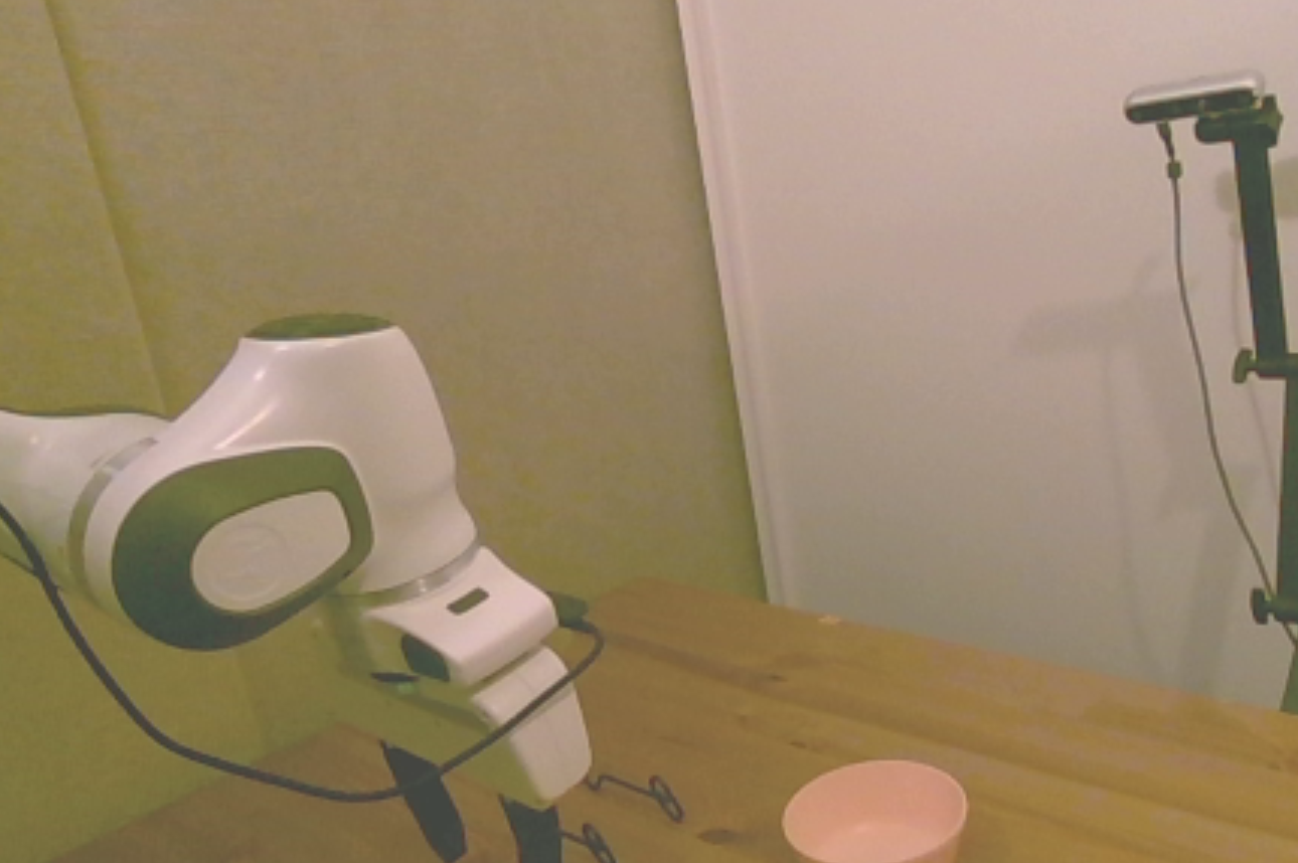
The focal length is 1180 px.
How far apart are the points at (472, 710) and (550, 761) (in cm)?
5.2
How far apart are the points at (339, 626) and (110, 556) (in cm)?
12.6
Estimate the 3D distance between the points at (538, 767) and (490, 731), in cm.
3.4
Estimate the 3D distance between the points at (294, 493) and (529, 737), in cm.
16.6
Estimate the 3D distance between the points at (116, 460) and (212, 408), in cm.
4.7
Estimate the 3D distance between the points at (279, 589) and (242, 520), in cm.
3.6
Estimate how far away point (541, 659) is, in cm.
60.0
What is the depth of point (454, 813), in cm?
72.3
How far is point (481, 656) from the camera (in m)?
0.571
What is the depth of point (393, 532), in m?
0.581
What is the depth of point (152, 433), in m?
0.548
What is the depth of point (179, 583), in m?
0.495
